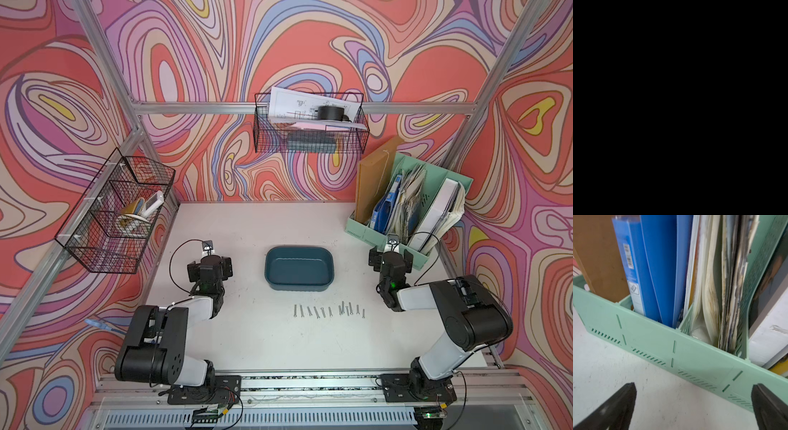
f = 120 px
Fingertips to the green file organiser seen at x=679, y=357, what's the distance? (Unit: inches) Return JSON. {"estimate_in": 2.6}
